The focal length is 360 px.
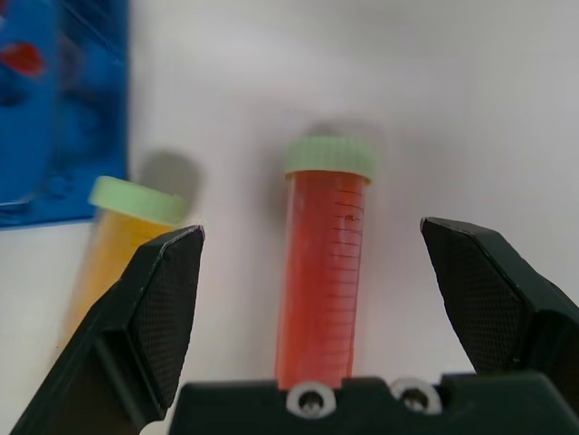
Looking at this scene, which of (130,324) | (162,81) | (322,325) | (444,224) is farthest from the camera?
(162,81)

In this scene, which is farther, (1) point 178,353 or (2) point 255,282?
(2) point 255,282

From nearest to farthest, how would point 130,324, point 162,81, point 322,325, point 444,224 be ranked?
point 130,324 → point 444,224 → point 322,325 → point 162,81

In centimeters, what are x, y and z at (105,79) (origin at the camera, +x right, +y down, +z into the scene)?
(-7.9, -5.9, 15.5)

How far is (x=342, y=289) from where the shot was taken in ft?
0.41

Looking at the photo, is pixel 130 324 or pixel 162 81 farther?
pixel 162 81

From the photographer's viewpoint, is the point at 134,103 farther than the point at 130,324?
Yes

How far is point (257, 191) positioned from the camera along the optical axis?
154 millimetres

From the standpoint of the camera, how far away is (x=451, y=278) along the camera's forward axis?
8.6cm

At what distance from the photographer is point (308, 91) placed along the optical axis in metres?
0.16

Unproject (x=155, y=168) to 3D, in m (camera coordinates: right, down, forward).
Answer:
(-0.060, -0.021, 0.162)

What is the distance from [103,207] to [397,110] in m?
0.12

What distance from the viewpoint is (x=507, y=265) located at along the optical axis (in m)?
0.07

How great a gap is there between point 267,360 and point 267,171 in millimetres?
78

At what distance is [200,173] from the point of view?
6.26 inches

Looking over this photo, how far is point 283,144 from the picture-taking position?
15.5 centimetres

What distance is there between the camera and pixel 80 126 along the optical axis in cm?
14.6

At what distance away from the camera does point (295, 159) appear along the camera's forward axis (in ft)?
0.44

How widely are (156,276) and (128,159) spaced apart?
108 mm

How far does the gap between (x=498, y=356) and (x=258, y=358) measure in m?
0.10

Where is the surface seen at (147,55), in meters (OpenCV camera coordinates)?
(-0.067, -0.077, 0.171)

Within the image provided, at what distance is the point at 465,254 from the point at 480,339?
0.02 m
